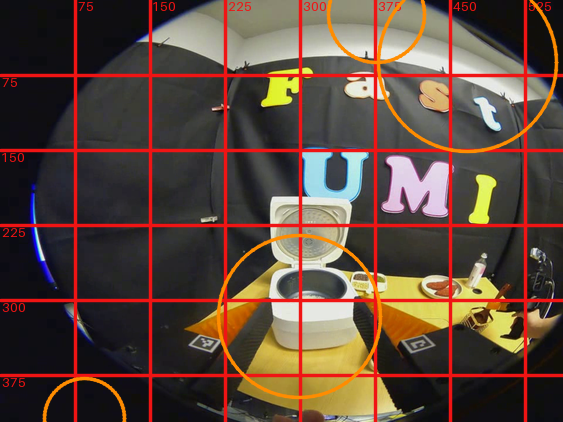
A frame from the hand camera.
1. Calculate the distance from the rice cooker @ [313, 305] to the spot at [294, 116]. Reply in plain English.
In the real scene, the rice cooker @ [313, 305] and the spot at [294, 116] are separated by 92.0 cm, point to point.
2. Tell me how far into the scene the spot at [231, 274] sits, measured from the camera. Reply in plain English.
From the viewpoint of this photo, the spot at [231, 274] is 109.7 cm away.
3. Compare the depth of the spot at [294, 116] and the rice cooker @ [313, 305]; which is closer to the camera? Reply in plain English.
Between the spot at [294, 116] and the rice cooker @ [313, 305], the one that comes first in depth is the rice cooker @ [313, 305].
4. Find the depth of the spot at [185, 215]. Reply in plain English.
The distance from the camera to the spot at [185, 215] is 86.9 cm.
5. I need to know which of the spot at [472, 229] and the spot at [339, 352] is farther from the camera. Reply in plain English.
As for the spot at [472, 229] and the spot at [339, 352], the farther away is the spot at [472, 229].
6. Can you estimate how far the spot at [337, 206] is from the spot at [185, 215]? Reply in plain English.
The spot at [185, 215] and the spot at [337, 206] are 74.2 cm apart.
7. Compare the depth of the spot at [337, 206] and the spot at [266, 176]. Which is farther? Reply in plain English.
Of the spot at [337, 206] and the spot at [266, 176], the one farther from the camera is the spot at [266, 176].
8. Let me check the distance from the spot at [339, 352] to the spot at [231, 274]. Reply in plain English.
The distance from the spot at [339, 352] to the spot at [231, 274] is 89.0 cm.
